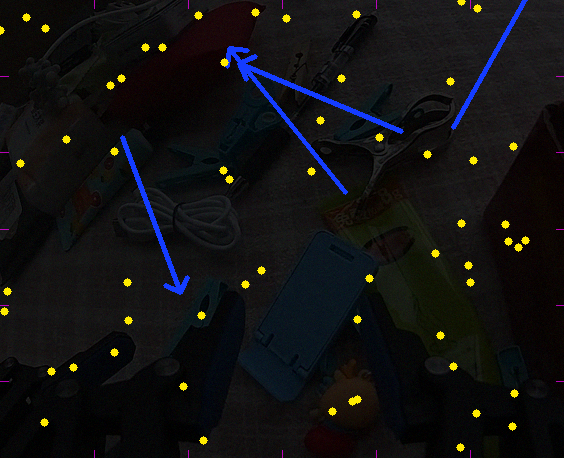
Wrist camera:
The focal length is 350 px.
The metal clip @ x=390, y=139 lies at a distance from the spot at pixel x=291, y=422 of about 0.151 m.
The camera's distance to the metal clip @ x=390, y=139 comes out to 0.170 m.
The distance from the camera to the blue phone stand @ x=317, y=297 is 0.152 m.
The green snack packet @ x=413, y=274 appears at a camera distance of 0.150 m.
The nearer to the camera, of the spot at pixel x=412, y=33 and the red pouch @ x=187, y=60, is the red pouch @ x=187, y=60.
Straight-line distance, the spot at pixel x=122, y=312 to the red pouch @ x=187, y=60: 0.156 m.
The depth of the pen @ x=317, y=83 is 0.206 m.
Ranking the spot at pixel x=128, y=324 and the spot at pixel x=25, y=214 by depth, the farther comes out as the spot at pixel x=25, y=214.
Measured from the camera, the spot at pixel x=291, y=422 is 0.148 m away.
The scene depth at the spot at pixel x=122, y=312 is 0.193 m.
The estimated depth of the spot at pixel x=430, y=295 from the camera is 0.143 m.
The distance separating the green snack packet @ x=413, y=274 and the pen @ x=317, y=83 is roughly 0.132 m.
